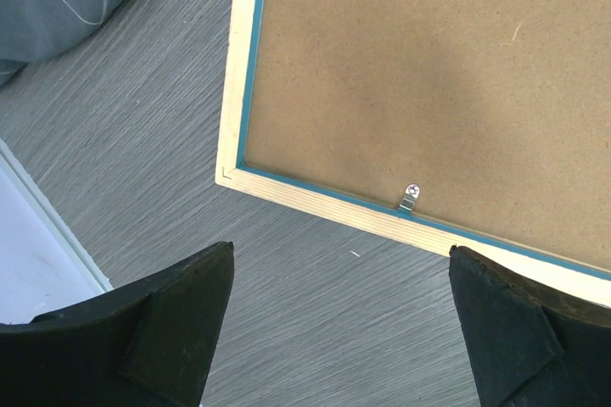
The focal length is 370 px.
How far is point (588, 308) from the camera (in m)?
0.08
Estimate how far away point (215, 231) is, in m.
0.28
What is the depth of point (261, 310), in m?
0.29
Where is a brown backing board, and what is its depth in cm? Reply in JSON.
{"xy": [523, 105], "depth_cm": 19.8}
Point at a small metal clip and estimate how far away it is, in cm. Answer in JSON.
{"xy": [406, 208], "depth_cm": 23.3}
